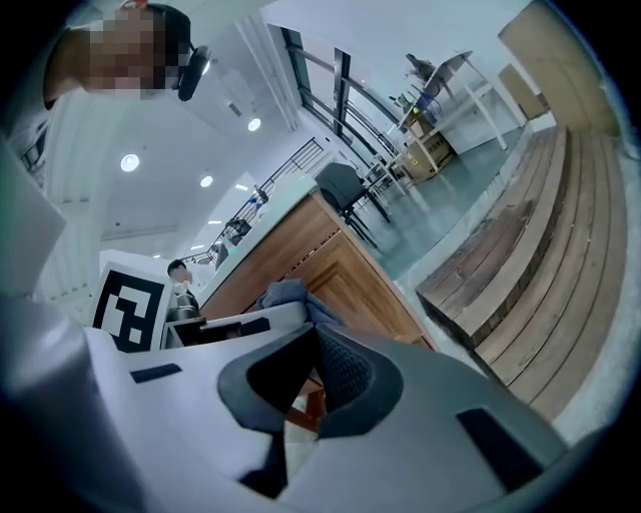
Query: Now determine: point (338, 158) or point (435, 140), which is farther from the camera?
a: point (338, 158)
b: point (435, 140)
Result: a
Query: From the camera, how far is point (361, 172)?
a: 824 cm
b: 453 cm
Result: b
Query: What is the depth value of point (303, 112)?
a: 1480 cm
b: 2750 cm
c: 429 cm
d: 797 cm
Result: c
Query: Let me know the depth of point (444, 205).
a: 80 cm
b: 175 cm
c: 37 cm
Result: a
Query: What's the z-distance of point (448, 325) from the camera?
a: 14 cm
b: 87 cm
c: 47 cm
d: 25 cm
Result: c
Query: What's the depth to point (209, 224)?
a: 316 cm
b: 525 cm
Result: b
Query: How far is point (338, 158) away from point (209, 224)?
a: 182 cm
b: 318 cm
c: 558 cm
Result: c
